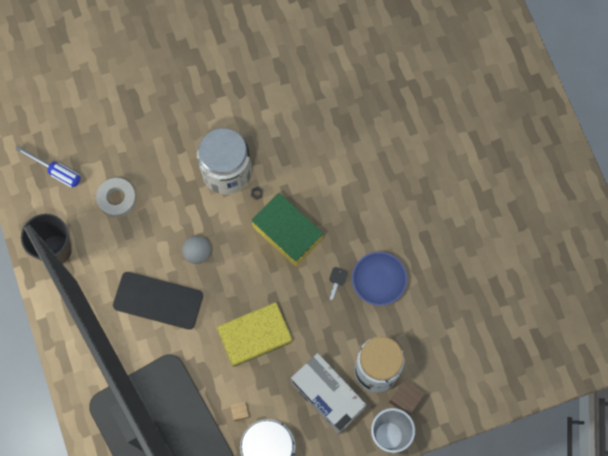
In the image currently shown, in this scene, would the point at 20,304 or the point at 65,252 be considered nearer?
the point at 65,252

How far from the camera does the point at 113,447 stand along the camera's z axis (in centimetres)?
181.4

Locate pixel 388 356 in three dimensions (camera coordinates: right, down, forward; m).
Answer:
(0.129, 0.198, 1.726)

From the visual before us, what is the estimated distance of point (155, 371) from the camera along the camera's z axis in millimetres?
1848

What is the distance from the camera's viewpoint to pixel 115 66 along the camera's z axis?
200.7cm

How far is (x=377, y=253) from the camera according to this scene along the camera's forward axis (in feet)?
6.19

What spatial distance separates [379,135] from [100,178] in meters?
0.49

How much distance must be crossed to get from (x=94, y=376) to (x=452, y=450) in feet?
3.10

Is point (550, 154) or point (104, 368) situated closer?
point (104, 368)

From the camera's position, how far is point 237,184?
1.90m

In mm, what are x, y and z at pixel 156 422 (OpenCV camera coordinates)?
(-240, 316, 1826)

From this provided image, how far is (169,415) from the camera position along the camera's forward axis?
6.000 ft

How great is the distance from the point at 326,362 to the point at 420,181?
373 millimetres

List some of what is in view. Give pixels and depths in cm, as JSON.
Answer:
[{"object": "sponge", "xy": [287, 229], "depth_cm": 188.4}, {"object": "cup", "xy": [50, 236], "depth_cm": 191.3}]

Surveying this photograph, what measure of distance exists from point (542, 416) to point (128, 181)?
1.11m

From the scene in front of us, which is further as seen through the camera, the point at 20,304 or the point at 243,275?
the point at 20,304

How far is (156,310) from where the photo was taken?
1.88 metres

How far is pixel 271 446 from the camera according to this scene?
67.68 inches
